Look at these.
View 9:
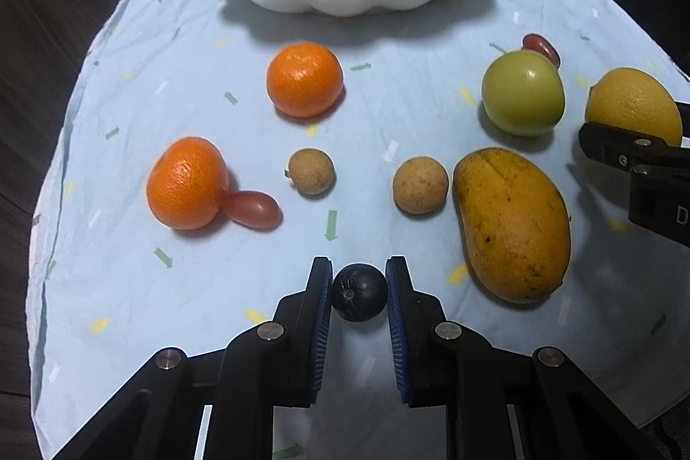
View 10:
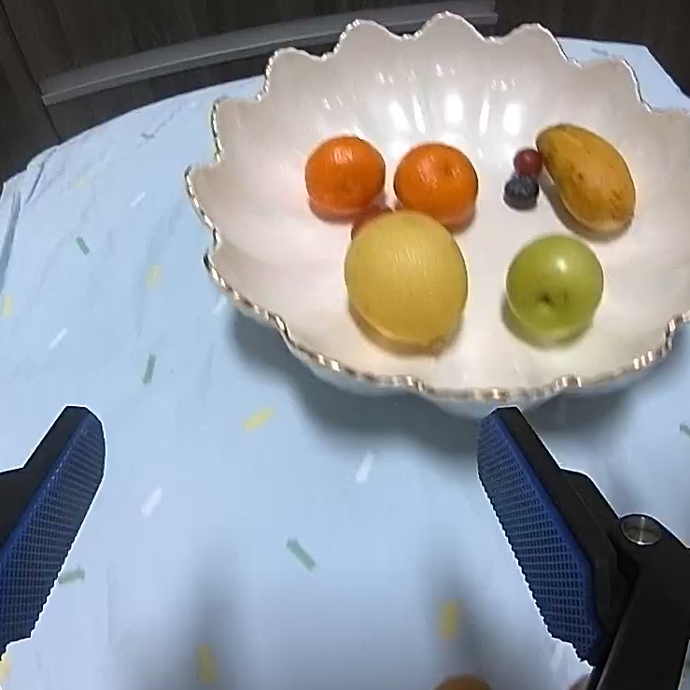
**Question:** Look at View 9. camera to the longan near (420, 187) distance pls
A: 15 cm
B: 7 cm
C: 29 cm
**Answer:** A

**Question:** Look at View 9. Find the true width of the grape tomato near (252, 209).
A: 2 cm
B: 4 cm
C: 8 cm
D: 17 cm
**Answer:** A

